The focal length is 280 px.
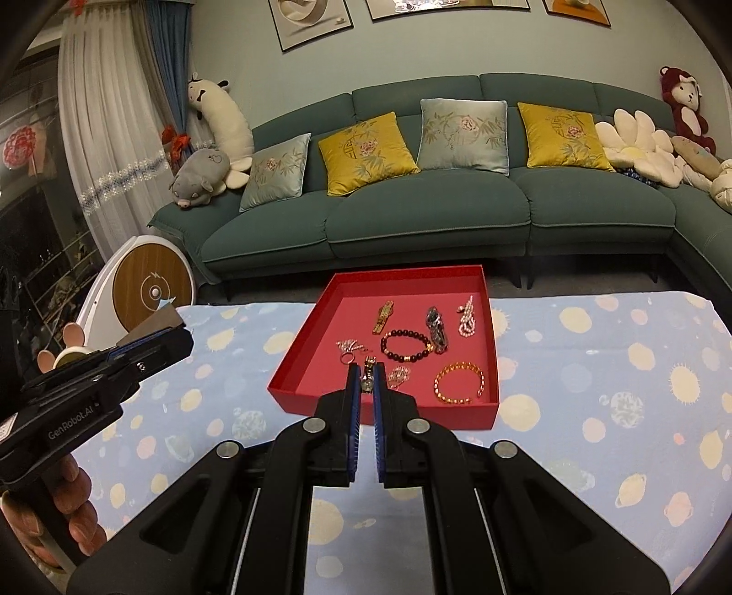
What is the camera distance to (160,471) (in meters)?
0.248

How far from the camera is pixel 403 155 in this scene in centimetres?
114.3

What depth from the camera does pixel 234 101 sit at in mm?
1468

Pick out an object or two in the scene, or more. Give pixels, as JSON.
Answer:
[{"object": "dark-beaded bracelet", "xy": [406, 347]}]

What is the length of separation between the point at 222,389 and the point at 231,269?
38.17 inches

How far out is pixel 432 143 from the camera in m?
1.099

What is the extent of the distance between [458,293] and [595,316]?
0.222 m

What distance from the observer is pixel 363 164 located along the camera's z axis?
3.762 ft

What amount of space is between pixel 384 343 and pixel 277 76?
6.081 feet

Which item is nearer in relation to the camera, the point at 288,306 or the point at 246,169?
the point at 288,306

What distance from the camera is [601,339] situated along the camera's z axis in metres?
0.270

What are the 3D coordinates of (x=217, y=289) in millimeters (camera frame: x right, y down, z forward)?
(-896, -44, 1523)

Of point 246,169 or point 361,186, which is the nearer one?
point 361,186

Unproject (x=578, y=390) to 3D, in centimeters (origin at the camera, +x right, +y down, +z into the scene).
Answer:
(23.3, 10.3, 23.2)

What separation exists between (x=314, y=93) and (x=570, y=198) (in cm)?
149.2

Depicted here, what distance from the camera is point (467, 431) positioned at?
0.798 feet

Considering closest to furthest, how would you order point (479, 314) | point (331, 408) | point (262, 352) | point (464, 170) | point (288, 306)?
1. point (331, 408)
2. point (479, 314)
3. point (262, 352)
4. point (288, 306)
5. point (464, 170)

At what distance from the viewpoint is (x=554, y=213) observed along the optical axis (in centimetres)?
71.2
